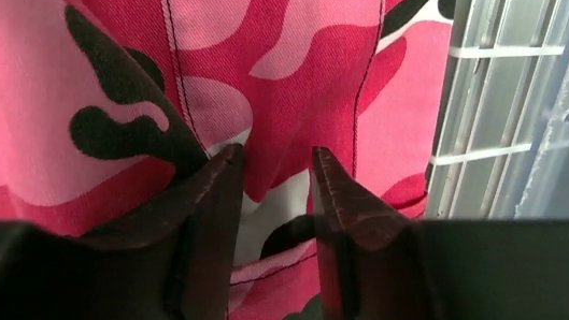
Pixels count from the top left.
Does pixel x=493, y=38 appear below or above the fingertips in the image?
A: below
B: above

B: above

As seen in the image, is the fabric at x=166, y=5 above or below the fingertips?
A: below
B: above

B: above

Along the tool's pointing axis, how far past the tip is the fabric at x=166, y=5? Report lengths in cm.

1.7 cm

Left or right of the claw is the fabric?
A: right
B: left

B: left

